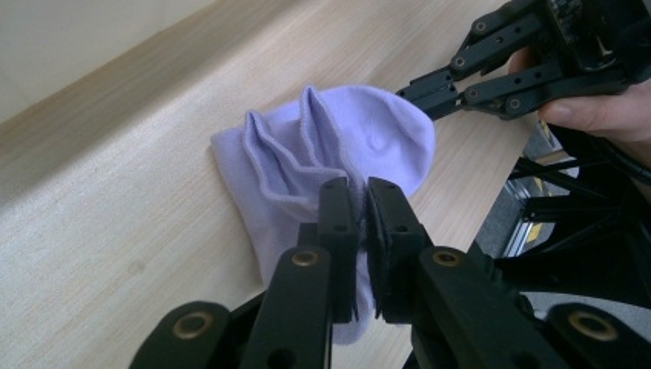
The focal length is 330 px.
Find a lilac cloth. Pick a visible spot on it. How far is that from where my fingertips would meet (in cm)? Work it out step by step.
Where the fingertips would meet: pixel (354, 206), depth: about 11.4 cm
Lilac cloth: pixel (381, 146), depth: about 18.0 cm
Forward = object depth - fingertip depth = 18.0 - 11.4 = 6.6 cm
Right of the fingertips: about 2.0 cm
Down from the fingertips: about -2.8 cm
Distance = sqrt(forward^2 + right^2 + down^2) = sqrt(6.6^2 + 2.0^2 + (-2.8)^2) = 7.4 cm
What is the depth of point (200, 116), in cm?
15.8
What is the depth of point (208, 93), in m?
0.16
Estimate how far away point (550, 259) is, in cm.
42.2
